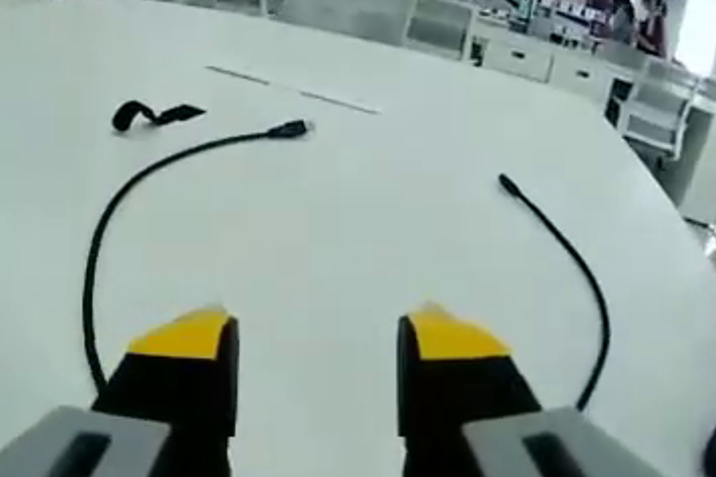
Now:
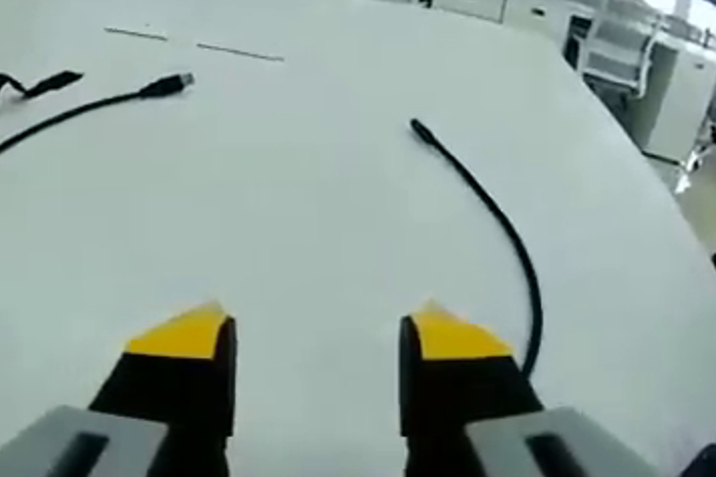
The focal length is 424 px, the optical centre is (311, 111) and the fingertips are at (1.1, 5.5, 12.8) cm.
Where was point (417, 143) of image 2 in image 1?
[505, 197]
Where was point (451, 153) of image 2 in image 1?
[538, 209]
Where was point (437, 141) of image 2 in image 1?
[524, 196]
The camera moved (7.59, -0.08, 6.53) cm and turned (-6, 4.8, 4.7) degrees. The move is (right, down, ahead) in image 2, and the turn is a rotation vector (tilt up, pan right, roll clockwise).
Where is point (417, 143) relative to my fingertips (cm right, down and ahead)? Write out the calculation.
Match in image 1: (505, 197)
Lens distortion: too large to triangulate
Depth by eye: about 35.2 cm
Right of the camera: about 9.0 cm
Down from the camera: about 2.7 cm
From the fingertips = (right, down, depth) - fingertips = (9.0, 2.7, 35.2) - (1.1, 5.5, 12.8) = (7.9, -2.8, 22.4) cm
Would the fingertips close on that exact spot? no
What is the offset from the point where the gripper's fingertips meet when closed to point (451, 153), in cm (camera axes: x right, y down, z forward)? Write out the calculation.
Match in image 1: (538, 209)
Lens distortion: too large to triangulate
Depth by eye: about 33.0 cm
Right of the camera: about 11.3 cm
Down from the camera: about 3.4 cm
From the fingertips = (right, down, depth) - fingertips = (11.3, 3.4, 33.0) - (1.1, 5.5, 12.8) = (10.2, -2.1, 20.2) cm
Would the fingertips close on that exact spot? no
